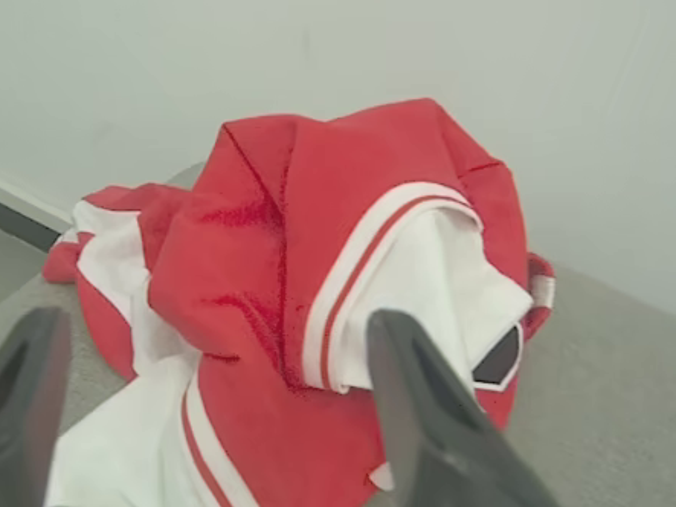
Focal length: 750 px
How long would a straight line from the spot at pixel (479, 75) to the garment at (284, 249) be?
approx. 15.6 inches
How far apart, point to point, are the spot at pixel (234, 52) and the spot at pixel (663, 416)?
approx. 18.7 inches
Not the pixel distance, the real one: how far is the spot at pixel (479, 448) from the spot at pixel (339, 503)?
approx. 8.1 inches
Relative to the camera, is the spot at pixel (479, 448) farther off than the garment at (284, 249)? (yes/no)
no
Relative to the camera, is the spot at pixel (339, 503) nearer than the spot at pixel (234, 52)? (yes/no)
yes
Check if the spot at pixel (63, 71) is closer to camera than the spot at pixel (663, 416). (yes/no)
no
